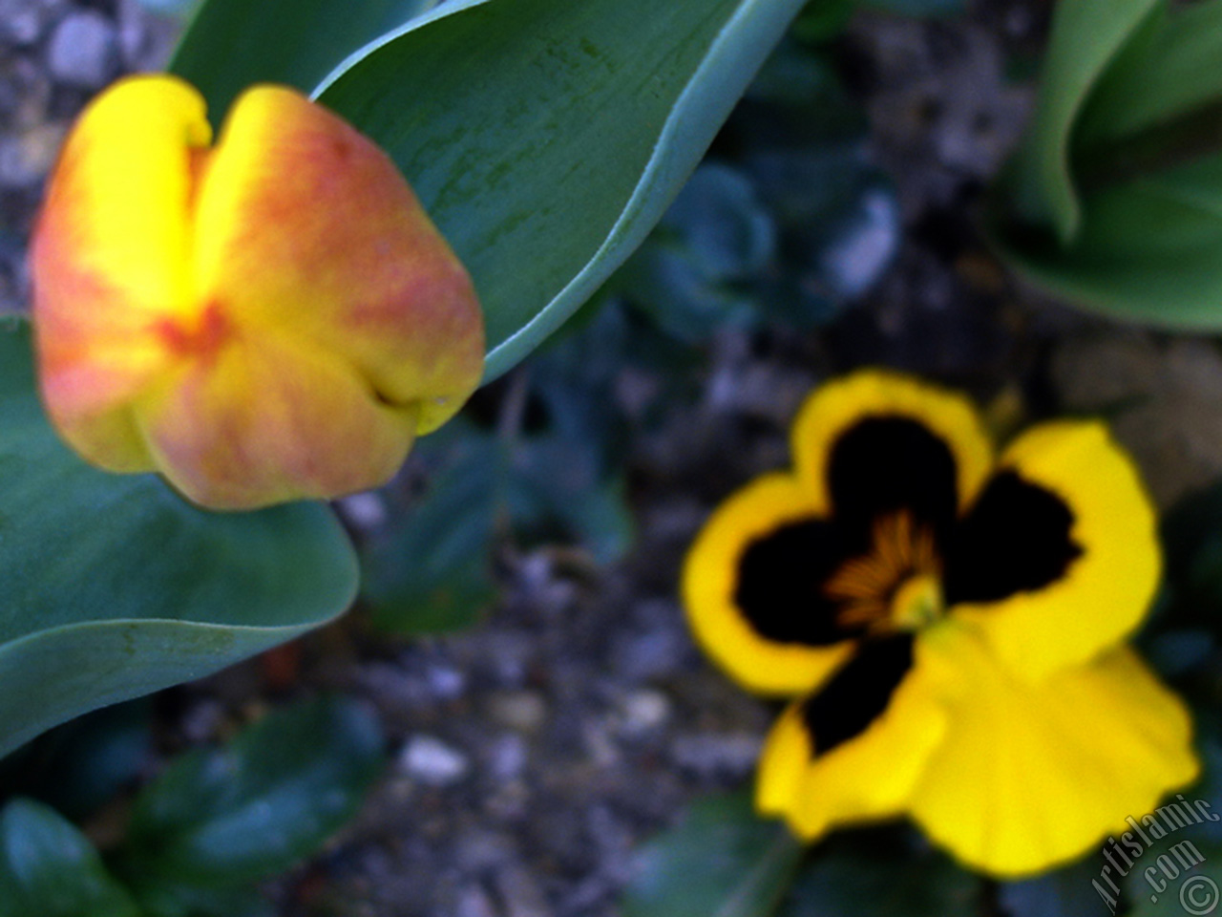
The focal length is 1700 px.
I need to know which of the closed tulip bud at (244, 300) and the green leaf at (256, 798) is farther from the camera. the green leaf
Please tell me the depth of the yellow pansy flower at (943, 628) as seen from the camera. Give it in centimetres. 24.1 centimetres
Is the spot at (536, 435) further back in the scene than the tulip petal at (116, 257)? yep
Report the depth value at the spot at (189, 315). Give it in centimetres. 14.0 centimetres
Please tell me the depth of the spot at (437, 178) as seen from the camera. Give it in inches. 6.7 inches
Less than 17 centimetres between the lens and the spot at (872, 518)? nope
